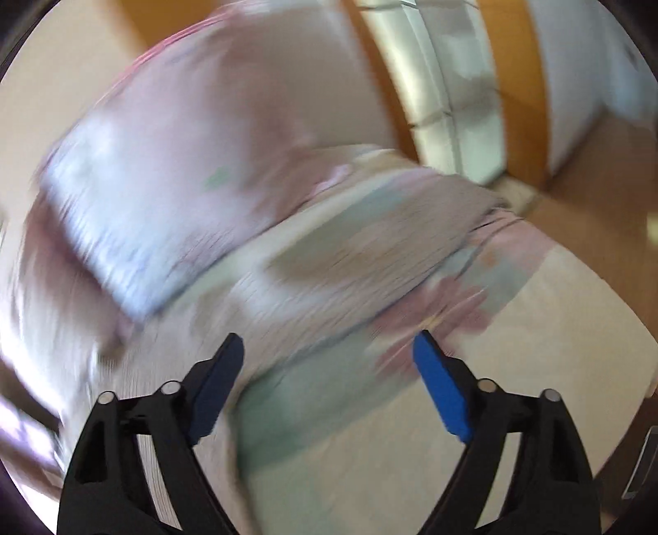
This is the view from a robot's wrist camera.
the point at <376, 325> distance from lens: 21.3 cm
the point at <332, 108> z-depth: 43.4 cm
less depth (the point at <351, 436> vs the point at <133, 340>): the point at <351, 436>
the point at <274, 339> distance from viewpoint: 23.8 cm
